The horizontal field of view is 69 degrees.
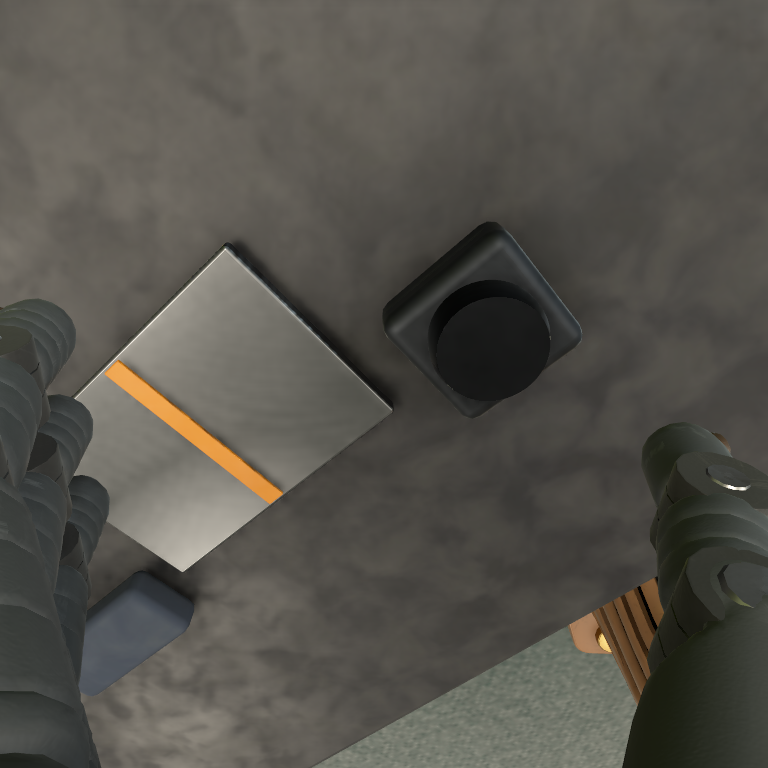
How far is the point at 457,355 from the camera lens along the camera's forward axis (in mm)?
304

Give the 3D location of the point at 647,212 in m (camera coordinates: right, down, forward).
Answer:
(0.155, -0.101, 0.327)

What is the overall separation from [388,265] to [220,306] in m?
0.104

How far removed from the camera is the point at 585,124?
30.5cm

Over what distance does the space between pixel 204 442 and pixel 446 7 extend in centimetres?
29.0

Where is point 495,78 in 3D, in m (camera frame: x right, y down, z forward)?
(0.059, -0.160, 0.293)

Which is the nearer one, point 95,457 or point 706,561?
point 706,561

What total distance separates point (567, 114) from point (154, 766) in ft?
2.271

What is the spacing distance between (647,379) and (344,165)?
9.58 inches

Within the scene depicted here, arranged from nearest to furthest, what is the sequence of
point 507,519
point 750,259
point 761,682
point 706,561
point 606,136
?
1. point 761,682
2. point 706,561
3. point 606,136
4. point 750,259
5. point 507,519

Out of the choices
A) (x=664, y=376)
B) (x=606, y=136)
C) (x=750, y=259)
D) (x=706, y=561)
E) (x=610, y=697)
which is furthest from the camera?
(x=610, y=697)

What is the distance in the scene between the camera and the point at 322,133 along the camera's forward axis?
30.3 cm

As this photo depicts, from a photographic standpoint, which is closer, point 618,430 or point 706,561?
point 706,561

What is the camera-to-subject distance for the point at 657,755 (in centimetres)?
6.5

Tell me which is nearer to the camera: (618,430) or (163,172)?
(163,172)

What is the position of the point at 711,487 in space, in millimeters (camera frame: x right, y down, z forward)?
(64, 20, 109)

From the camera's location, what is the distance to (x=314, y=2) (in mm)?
276

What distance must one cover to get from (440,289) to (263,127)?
0.129 m

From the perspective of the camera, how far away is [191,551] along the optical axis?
1.392ft

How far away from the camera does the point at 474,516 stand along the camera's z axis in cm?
43.1

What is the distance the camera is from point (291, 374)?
35.7 centimetres

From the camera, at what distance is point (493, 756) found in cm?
187.3

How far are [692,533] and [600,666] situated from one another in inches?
73.47
